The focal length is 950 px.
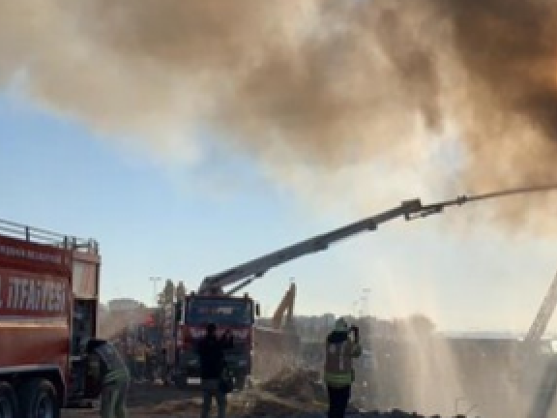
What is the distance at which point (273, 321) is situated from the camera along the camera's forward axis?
231ft

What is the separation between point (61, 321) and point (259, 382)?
2071 centimetres

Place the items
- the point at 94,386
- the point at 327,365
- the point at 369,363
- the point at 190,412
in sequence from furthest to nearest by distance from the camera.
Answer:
the point at 369,363 → the point at 190,412 → the point at 94,386 → the point at 327,365

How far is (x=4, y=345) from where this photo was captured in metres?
14.3

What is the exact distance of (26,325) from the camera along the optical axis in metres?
15.0

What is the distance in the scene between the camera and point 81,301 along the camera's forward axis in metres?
17.7

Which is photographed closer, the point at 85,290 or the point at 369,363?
the point at 85,290

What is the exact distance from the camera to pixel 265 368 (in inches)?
1985

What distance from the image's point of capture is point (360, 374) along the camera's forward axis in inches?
2296

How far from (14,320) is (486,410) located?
40648mm

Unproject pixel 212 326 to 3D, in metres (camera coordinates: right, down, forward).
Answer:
(-1.04, 1.87, 15.35)

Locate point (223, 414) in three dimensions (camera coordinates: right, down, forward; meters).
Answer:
(-0.82, 3.11, 14.52)

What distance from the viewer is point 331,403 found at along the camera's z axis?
45.3 feet

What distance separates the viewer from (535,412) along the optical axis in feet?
171

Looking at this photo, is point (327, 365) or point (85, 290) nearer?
point (327, 365)

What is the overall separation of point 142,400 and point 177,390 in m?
3.99

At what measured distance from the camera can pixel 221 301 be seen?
3155 centimetres

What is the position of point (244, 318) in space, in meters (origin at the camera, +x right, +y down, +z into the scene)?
(-1.10, 3.61, 31.53)

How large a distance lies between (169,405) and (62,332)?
8034 millimetres

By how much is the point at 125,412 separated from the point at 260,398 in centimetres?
1236

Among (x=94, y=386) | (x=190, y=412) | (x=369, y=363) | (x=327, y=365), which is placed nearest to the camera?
(x=327, y=365)

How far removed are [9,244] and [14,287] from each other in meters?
0.65
